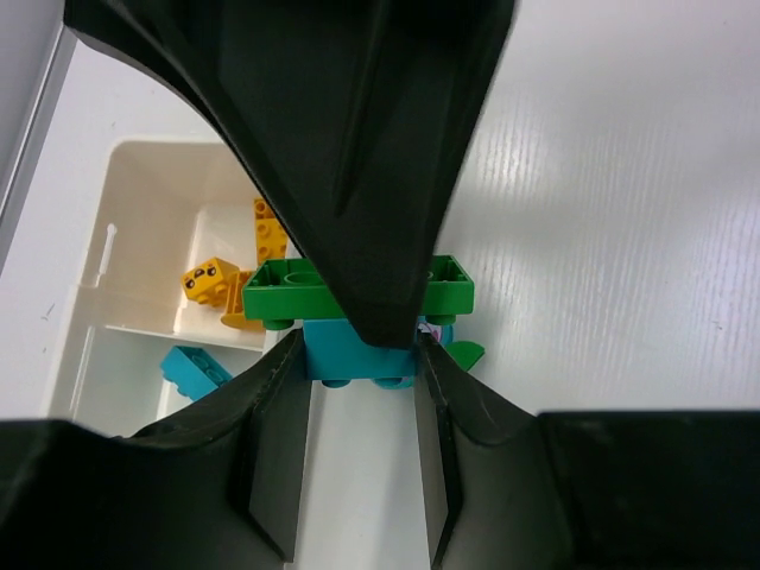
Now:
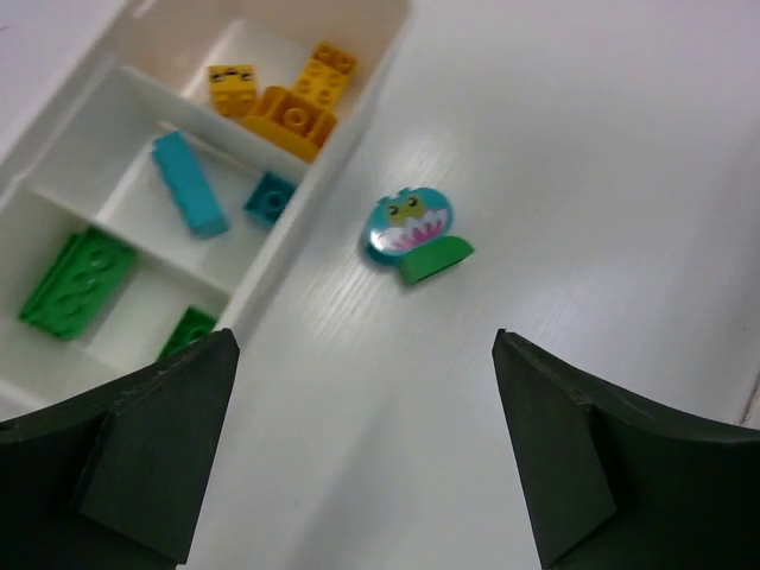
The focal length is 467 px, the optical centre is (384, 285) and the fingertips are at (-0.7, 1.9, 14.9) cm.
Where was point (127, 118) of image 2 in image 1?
[133, 356]
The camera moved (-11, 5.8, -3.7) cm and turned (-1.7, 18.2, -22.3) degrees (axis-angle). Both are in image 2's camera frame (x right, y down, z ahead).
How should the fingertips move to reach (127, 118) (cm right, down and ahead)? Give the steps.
Match in image 1: (133, 356)
Lens distortion: small
Without the rotation = (133, 356) rotated by (1.7, -18.2, 22.3) degrees = (-112, 197)
Shift in x = -112 - 127 = -239 px
Pixels from centre = -112 - 384 = -496 px
Depth = (focal length · move right - pixels from centre · move ahead) / shift = (467 · (-11) - (-496) · (-3.7)) / (-239) = (-5137 - 1835.2) / (-239) = -6972.2 / (-239) = 29.2 cm
Right of the camera ≈ -16.3 cm
Down from the camera ≈ -10.6 cm
From the fingertips = (right, down, depth) - fingertips = (-16.3, -10.6, 29.2) - (-0.7, 1.9, 14.9) = (-15.6, -12.5, 14.3) cm
Between the fingers? no
